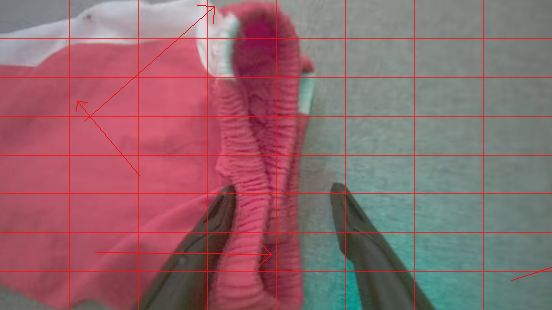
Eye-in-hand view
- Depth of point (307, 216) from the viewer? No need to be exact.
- Somewhere near 0.10 meters.
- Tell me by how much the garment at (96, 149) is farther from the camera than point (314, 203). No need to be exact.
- Approximately 0.02 meters.
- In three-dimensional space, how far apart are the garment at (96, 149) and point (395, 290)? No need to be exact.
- I get 0.15 meters.
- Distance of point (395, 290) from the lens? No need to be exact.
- 0.06 meters or so.
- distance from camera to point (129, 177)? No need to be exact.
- Estimated at 0.11 meters.
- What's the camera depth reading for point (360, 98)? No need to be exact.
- 0.12 meters, roughly.
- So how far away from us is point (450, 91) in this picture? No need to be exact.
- Roughly 0.11 meters.
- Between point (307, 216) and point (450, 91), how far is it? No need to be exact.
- It's about 0.09 meters.
